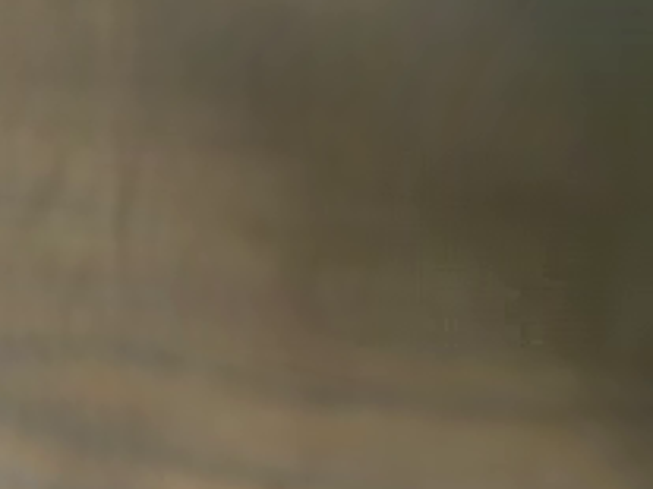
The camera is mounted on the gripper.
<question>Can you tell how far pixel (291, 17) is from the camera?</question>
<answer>0.305 m</answer>
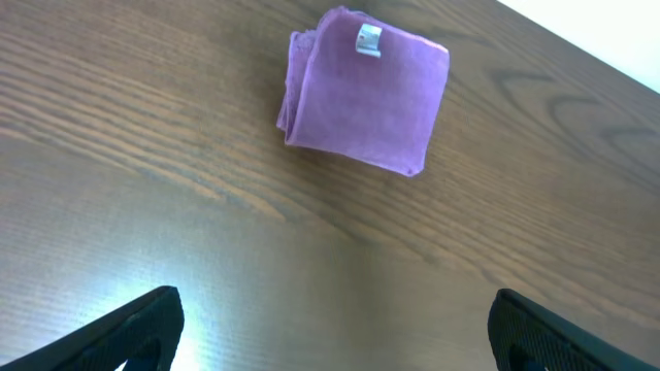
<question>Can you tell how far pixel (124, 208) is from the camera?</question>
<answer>0.289 m</answer>
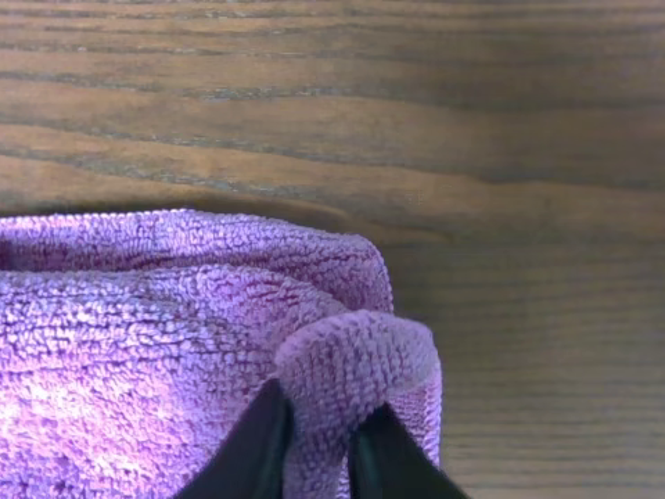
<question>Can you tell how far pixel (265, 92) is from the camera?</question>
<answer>0.157 m</answer>
